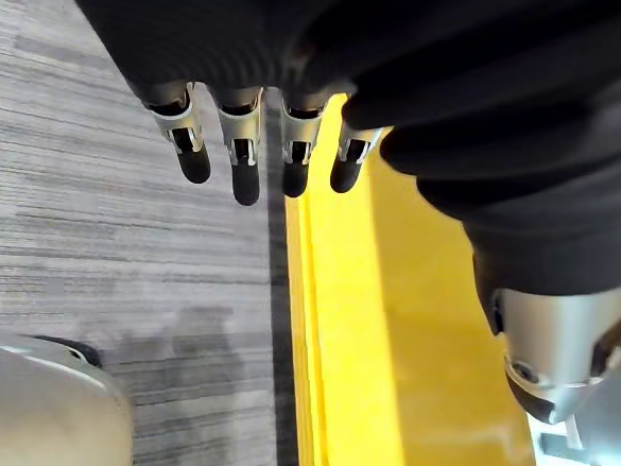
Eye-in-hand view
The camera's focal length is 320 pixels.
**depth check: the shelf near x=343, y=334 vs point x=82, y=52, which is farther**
point x=82, y=52

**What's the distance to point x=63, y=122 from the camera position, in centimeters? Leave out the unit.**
56.3

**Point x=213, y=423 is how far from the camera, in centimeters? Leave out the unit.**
54.0

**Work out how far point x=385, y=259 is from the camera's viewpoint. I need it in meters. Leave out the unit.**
0.536

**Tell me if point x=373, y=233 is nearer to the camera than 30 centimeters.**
No.

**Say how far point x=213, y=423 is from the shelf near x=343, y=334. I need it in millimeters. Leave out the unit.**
286

